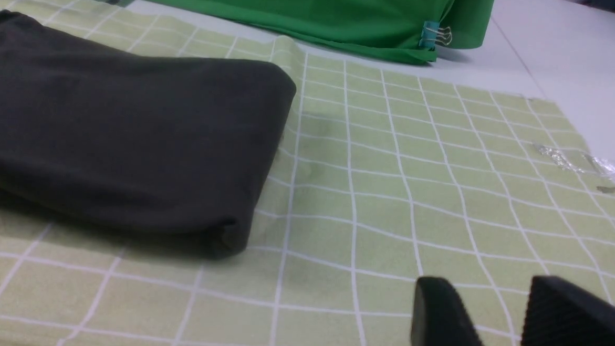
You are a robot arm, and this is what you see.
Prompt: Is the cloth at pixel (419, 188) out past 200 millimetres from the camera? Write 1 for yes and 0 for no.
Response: 1

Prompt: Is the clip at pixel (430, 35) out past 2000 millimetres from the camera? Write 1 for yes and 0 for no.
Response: 0

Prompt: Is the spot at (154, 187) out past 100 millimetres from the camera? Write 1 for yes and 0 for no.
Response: 1

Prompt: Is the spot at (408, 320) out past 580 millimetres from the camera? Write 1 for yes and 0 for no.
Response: 0

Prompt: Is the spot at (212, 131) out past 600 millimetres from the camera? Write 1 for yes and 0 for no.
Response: 0

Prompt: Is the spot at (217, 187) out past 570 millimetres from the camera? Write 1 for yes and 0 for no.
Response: 0

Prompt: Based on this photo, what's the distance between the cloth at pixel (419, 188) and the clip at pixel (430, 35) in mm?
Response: 303

